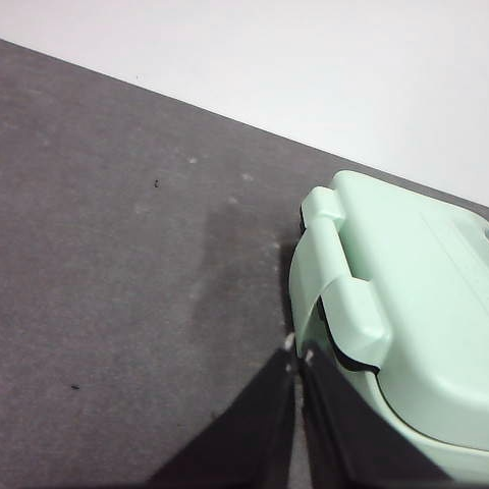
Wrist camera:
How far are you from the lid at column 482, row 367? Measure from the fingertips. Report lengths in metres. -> 0.147 metres
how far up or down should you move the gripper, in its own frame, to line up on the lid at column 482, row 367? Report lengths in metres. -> down 0.069 metres
